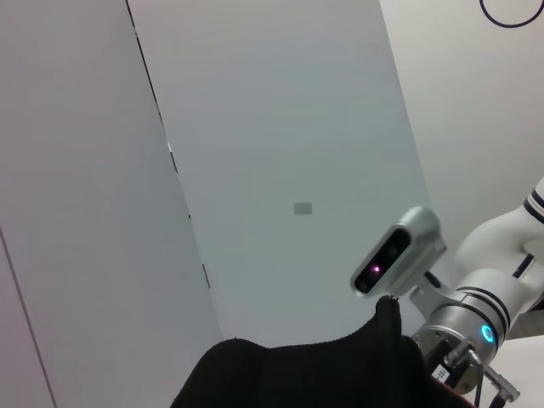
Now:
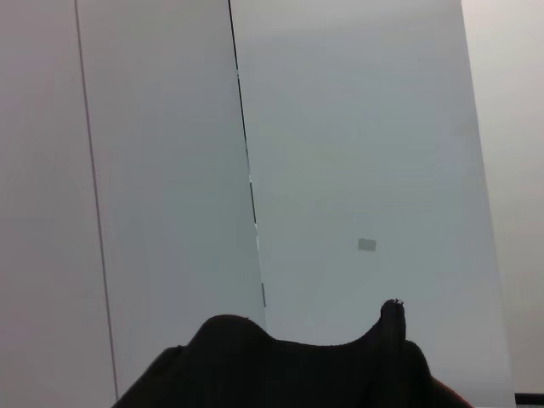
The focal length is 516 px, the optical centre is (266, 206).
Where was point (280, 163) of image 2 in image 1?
[201, 136]
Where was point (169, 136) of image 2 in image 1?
[70, 127]
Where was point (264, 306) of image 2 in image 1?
[209, 287]
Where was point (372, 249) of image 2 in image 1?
[309, 212]
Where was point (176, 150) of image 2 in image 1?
[81, 142]
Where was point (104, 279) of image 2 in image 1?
[21, 304]
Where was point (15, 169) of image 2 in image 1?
out of view
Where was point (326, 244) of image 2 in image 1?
[262, 213]
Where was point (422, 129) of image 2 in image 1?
[341, 81]
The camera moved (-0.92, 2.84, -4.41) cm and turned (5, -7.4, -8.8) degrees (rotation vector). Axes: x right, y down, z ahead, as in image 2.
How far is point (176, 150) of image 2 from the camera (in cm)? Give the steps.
In image 1: (81, 142)
Lens distortion: small
Without the rotation = (81, 142) rotated by (-5, 7.4, 8.8) degrees = (162, 167)
Disparity in y = 167 − 150 = 17 px
Pixels from centre = 167 − 206 = -39 px
Depth = (focal length × move down − pixels from centre × move ahead) ÷ disparity = (516 × 2.84 − (-39) × (-4.41)) ÷ 17 = (1465.44 − 171.99) ÷ 17 = 1293.45 ÷ 17 = 76.1 cm
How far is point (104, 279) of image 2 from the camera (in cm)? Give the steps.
In image 1: (21, 304)
Lens distortion: small
Without the rotation = (21, 304) rotated by (-5, 7.4, 8.8) degrees = (80, 312)
Disparity in y = 312 − 279 = 33 px
Pixels from centre = 312 − 206 = 106 px
Depth = (focal length × move down − pixels from centre × move ahead) ÷ disparity = (516 × 2.84 − 106 × (-4.41)) ÷ 33 = (1465.44 − (-467.46)) ÷ 33 = 1932.9 ÷ 33 = 58.6 cm
